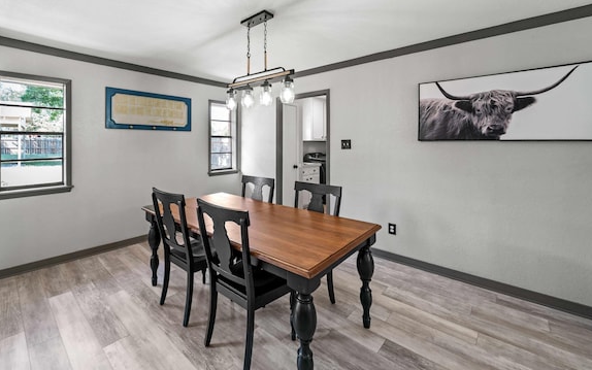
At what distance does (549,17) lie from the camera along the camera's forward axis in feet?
7.67

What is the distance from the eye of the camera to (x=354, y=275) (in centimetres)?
299

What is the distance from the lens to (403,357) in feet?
6.11

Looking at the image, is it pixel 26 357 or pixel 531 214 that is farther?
pixel 531 214

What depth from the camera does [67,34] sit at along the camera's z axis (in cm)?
268

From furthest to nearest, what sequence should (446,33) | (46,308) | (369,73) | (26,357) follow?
(369,73) → (446,33) → (46,308) → (26,357)

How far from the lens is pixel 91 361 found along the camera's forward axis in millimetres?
1775

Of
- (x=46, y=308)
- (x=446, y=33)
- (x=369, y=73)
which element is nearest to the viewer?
(x=46, y=308)

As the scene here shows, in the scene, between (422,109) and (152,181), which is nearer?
(422,109)

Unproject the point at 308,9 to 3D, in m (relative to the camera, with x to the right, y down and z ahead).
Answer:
(0.10, -1.41, 2.26)

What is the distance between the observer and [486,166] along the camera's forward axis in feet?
8.93

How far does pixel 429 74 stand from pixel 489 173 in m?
1.16

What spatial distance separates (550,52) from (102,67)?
14.9 ft

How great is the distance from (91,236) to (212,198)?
1624mm

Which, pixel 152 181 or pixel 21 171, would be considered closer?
pixel 21 171

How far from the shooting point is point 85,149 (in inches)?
129

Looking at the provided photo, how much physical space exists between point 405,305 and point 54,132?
13.2 feet

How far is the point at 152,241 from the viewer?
262cm

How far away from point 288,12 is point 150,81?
7.99 ft

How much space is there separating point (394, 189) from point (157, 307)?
8.74 feet

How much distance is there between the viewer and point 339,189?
2.44 meters

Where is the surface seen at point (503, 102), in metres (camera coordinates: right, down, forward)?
(1.84, -0.73, 2.56)

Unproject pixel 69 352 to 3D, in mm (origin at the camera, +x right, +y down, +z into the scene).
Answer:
(-1480, 1097, 1840)
